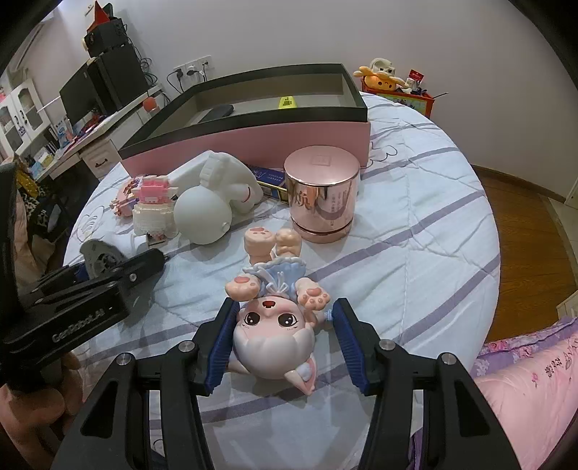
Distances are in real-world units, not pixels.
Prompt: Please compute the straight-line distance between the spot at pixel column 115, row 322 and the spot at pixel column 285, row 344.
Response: Best guess: 90 millimetres.

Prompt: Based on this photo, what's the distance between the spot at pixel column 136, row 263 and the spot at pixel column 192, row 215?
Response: It's about 52 millimetres.

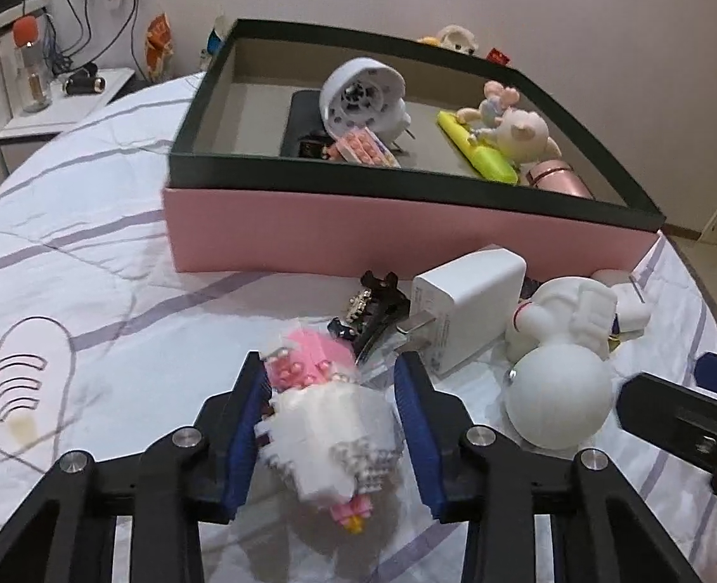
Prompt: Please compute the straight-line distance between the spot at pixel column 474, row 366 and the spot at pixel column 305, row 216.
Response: Best guess: 96 millimetres.

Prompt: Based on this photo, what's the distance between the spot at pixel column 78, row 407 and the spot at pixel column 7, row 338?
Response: It's about 50 millimetres.

